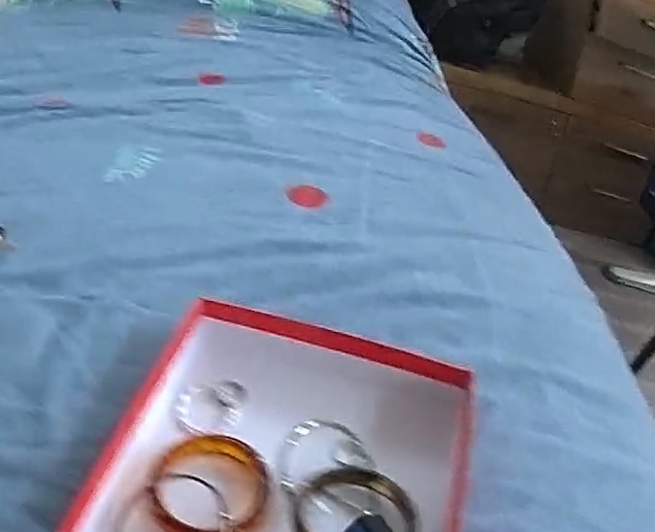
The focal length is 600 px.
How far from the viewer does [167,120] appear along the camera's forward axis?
768mm

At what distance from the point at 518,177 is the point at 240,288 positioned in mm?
1503

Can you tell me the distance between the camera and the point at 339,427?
395mm

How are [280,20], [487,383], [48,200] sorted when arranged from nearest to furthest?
1. [487,383]
2. [48,200]
3. [280,20]

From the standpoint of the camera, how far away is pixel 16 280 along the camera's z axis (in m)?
0.452

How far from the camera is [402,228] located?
626 millimetres

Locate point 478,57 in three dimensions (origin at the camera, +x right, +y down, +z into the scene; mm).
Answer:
(474, -613, 1660)

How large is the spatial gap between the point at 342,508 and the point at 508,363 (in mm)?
205

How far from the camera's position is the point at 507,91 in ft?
5.385

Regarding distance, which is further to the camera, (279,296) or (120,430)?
(279,296)

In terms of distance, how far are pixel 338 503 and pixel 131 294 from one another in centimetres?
23.8

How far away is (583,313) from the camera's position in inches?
23.25

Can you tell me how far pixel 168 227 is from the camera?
0.555 m

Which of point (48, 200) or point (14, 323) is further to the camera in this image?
point (48, 200)

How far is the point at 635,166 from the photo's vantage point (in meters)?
1.744

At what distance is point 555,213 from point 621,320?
45.6 cm

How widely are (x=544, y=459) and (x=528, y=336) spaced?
140 mm

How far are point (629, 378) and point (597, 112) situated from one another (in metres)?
1.374

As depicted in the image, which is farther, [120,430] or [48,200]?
[48,200]

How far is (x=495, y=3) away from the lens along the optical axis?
1.582 metres

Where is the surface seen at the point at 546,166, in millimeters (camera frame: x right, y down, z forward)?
(697, -322, 1766)

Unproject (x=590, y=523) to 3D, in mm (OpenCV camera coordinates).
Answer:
(196, 164, 362)

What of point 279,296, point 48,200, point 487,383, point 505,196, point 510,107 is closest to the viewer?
point 487,383
